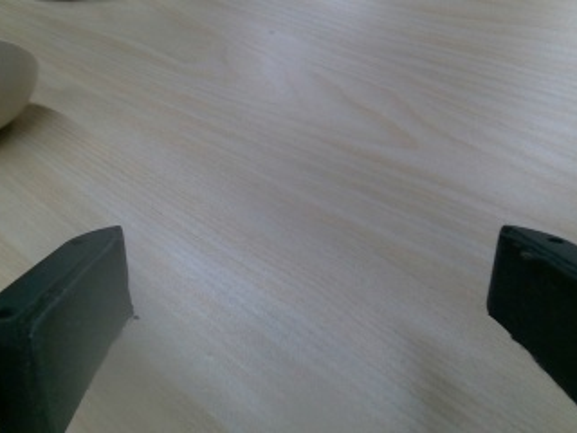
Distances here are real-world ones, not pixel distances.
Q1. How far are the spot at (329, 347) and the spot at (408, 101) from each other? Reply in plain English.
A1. I get 123mm.

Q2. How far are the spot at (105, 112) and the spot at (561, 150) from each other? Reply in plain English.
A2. I get 206mm.

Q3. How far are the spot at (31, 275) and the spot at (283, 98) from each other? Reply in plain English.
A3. I get 147mm.

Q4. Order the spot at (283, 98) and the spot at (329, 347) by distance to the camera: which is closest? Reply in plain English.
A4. Should be the spot at (329, 347).

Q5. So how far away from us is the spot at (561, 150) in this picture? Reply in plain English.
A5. 167mm or so.

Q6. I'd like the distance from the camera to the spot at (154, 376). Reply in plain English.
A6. 117mm, roughly.

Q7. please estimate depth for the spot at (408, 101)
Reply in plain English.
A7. Close to 187mm.

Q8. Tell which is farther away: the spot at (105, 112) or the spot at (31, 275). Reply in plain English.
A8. The spot at (105, 112) is more distant.

